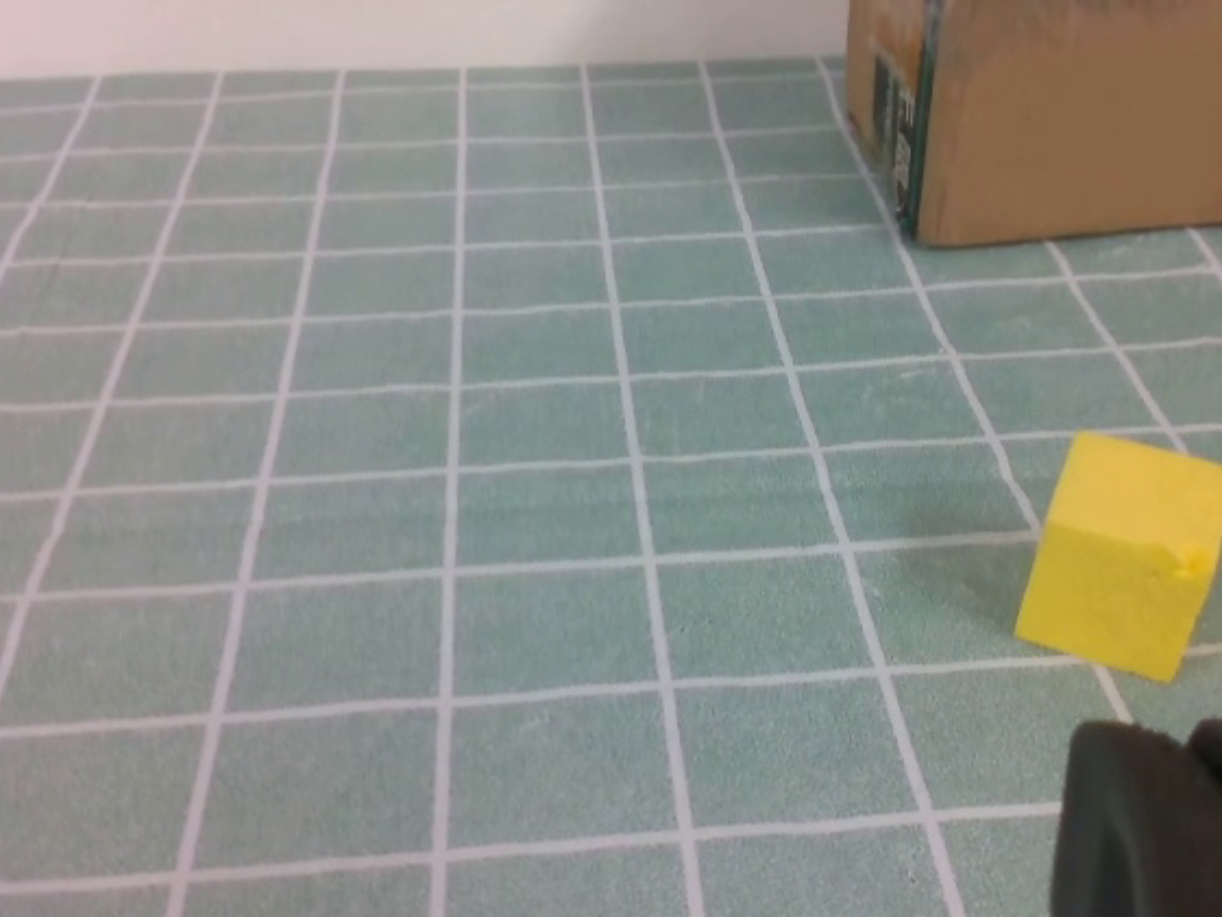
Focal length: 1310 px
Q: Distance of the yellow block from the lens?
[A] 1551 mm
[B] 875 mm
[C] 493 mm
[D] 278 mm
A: D
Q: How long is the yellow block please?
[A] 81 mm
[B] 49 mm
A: B
